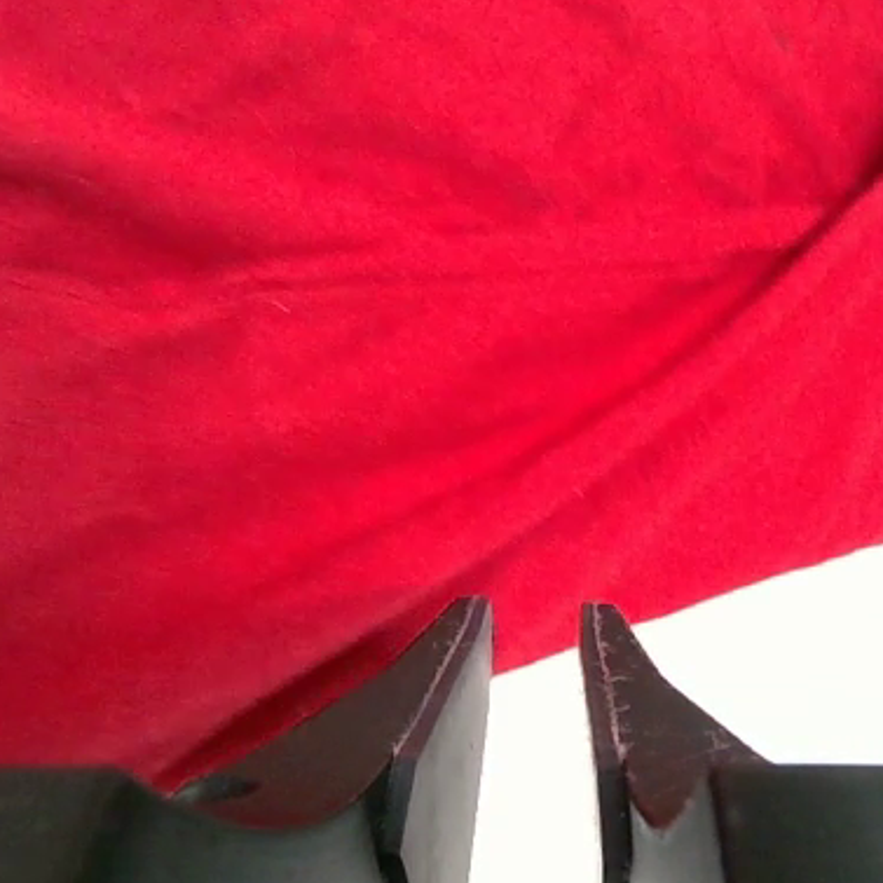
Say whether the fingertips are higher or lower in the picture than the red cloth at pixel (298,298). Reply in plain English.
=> The fingertips are lower in the picture.
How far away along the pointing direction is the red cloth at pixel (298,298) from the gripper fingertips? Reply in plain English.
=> The along-axis distance from the fingertips to the red cloth works out to 5.1 cm.
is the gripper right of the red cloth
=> Yes
